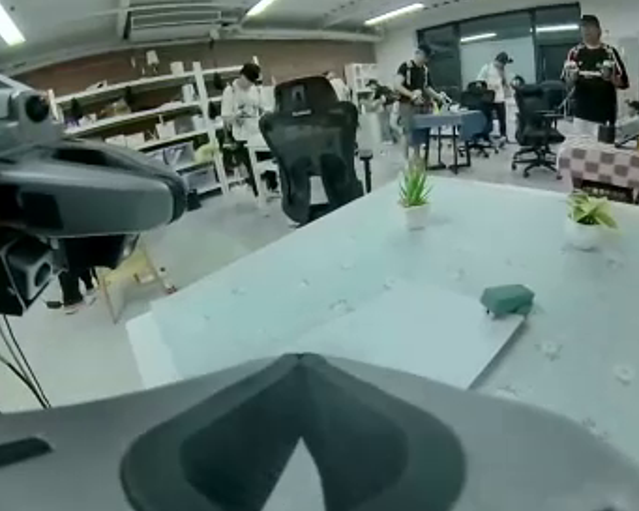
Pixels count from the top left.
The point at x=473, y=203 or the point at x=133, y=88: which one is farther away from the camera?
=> The point at x=133, y=88
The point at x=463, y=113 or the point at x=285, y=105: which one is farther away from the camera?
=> The point at x=463, y=113
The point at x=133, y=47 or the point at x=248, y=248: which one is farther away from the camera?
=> The point at x=133, y=47
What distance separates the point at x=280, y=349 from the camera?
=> Roughly 30 centimeters
